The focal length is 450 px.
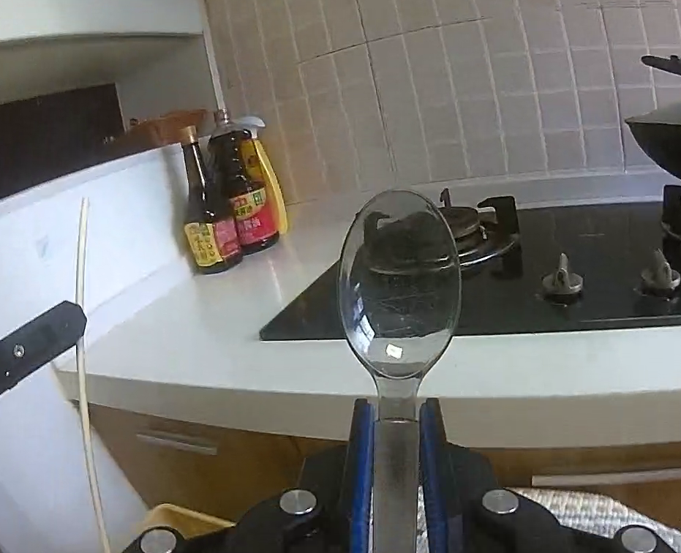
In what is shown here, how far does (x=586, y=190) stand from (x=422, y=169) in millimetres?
319

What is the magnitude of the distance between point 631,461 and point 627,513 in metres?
0.044

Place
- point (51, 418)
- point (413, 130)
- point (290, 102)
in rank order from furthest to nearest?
point (290, 102), point (413, 130), point (51, 418)

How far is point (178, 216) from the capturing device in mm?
841

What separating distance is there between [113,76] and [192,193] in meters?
0.509

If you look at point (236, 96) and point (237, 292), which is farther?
point (236, 96)

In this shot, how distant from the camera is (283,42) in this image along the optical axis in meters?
0.866

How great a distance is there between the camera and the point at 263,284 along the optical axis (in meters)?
0.678

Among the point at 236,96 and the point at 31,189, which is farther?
the point at 236,96

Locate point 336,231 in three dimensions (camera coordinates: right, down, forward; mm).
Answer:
(-9, -88, 880)

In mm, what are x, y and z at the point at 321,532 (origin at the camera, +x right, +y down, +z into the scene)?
(-5, 46, 73)

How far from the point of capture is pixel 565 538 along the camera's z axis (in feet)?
0.201

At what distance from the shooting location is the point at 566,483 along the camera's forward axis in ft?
1.003

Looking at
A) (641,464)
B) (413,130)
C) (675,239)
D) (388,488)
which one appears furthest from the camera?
(413,130)

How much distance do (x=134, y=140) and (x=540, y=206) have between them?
2.621ft

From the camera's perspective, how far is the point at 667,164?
0.442 m

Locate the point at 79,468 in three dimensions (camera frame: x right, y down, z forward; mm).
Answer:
(-419, 285, 571)

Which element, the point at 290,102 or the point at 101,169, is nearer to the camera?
the point at 101,169

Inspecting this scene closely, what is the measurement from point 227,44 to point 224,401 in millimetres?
834

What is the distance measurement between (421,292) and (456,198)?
0.749 metres

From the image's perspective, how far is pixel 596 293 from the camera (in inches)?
15.01

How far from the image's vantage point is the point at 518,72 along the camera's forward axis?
0.716 metres

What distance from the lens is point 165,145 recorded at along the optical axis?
0.837 metres
